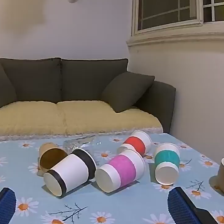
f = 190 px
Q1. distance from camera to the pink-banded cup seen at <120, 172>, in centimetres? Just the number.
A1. 36.0

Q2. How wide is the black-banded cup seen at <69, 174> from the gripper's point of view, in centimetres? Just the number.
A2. 6.2

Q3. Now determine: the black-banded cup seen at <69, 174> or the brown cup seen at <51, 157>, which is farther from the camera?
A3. brown cup

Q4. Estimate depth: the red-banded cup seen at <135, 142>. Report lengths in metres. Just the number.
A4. 0.496

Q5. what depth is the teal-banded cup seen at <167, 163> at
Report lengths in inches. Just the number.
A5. 15.5

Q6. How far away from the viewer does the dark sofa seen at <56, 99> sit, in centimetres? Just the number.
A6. 139.4

